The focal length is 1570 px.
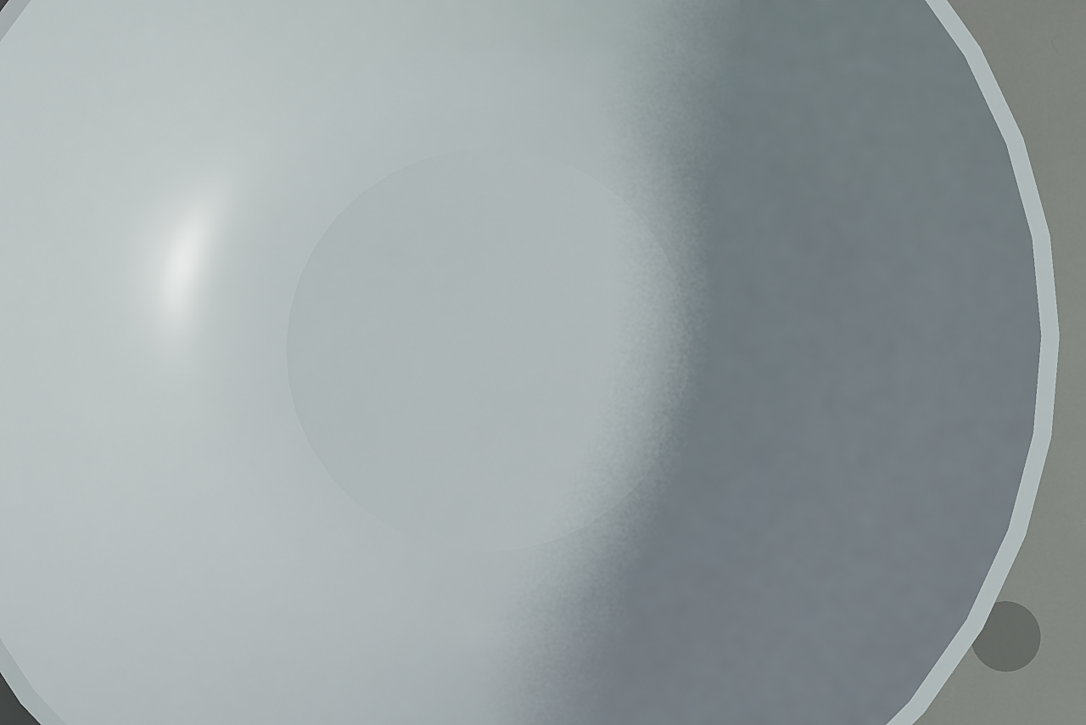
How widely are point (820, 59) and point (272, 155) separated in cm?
10.7

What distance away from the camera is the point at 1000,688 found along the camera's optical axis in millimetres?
310

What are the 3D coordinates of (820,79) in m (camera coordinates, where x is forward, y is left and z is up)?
(0.289, -0.051, 0.052)

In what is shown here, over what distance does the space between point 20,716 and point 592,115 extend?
6.46 inches

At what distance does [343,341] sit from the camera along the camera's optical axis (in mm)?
310

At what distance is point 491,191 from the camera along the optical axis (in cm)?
31.2

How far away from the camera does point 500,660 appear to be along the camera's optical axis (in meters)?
0.300

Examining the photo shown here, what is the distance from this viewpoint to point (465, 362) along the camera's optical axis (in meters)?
0.310

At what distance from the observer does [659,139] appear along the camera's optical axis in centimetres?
31.0

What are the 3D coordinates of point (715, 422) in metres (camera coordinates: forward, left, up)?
(0.308, -0.034, -0.012)

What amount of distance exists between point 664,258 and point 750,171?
2.4cm

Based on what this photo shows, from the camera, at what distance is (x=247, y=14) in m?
0.293

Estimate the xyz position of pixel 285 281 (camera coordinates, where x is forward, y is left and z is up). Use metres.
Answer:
(0.310, 0.051, 0.016)

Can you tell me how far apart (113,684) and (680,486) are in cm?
11.2

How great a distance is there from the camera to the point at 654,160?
1.018 ft

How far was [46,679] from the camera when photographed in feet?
0.853

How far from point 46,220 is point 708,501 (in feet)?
0.443

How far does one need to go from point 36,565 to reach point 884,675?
0.482ft

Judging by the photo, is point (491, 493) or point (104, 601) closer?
point (104, 601)

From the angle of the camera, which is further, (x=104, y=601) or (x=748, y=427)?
(x=748, y=427)
